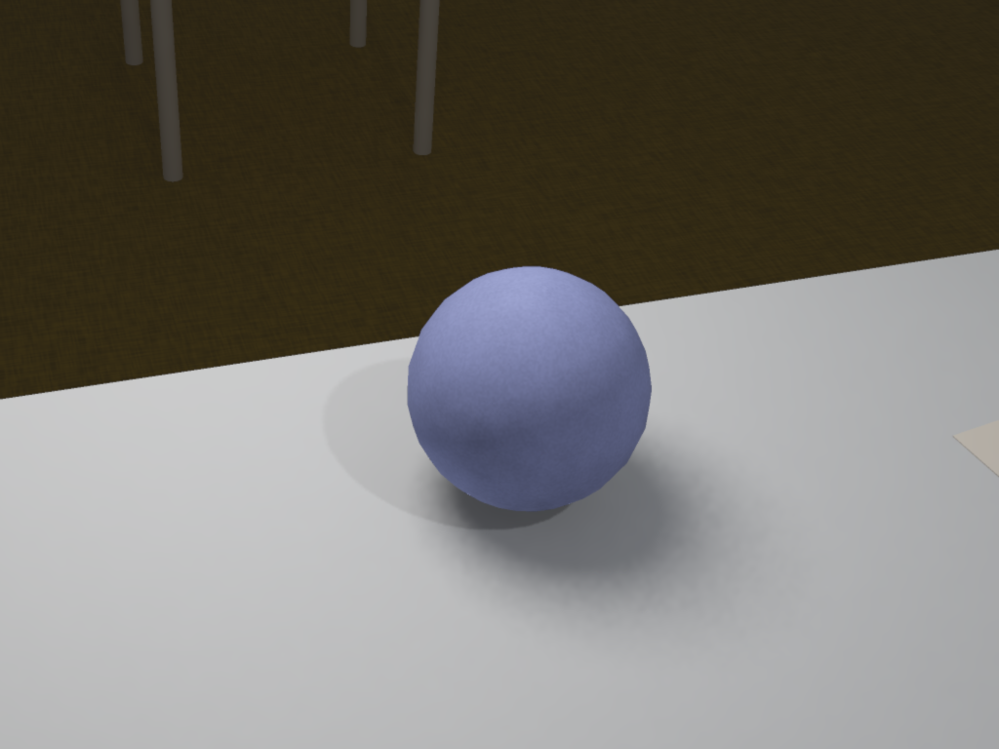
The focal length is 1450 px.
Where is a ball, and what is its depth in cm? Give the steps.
Pixel: (529, 388)
Opposite edges: (529, 266), (529, 510)
Size in pixels = 510 − 266 = 244 px
Physical size ≈ 5.5 cm
Depth = focal length × physical size ÷ size in pixels = 1450 × 5.5 ÷ 244 = 32.7 cm
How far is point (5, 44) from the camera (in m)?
2.405
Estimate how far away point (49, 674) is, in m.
0.297
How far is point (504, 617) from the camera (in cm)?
31.9
